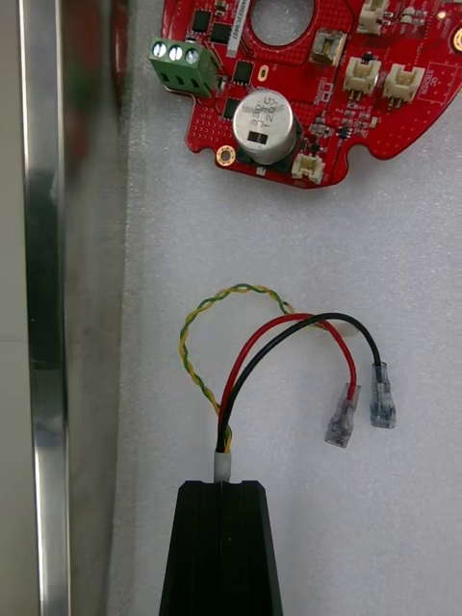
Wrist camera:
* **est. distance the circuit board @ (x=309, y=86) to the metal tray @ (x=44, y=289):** 9.5 centimetres
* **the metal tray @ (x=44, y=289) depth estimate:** 10.8 centimetres
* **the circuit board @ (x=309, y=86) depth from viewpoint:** 10.8 centimetres
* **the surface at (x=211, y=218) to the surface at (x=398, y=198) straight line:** 6.0 centimetres
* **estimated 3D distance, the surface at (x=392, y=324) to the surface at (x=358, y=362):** 1.7 centimetres
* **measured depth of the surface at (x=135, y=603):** 15.0 centimetres
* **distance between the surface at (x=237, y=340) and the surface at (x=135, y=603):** 11.5 centimetres
